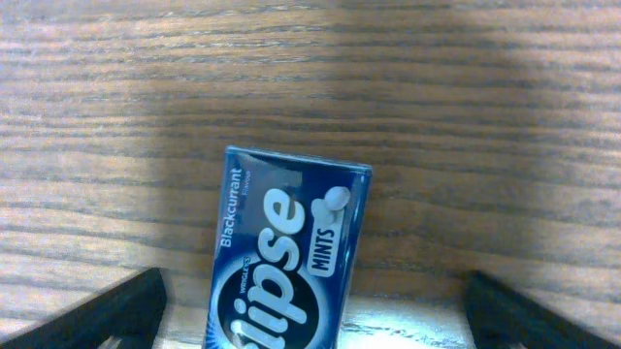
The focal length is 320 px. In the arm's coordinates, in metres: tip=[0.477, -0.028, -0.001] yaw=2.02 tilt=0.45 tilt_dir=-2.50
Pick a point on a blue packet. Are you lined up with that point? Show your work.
Blue packet: at (292, 195)
Going straight down, the gripper lands at: (309, 286)
Error right in the picture ≈ -0.003 m
Error up in the picture ≈ 0.029 m
Picture right, in the arm's axes = (cos(yaw), sin(yaw)) = (cos(2.02), sin(2.02)) = (-0.434, 0.901)
Picture up, in the arm's axes = (-sin(yaw), cos(yaw)) = (-0.901, -0.434)
Move = error right × picture right + error up × picture up = -0.003 × (-0.434, 0.901) + 0.029 × (-0.901, -0.434) = (-0.025, -0.015) m
New position = tip + move = (0.477, -0.028) + (-0.025, -0.015) = (0.452, -0.043) m
Distance to move = √((-0.025)² + (-0.015)²) = 0.029 m
Lined up (within 0.02 m)? 0.029 ≥ 0.02, so no
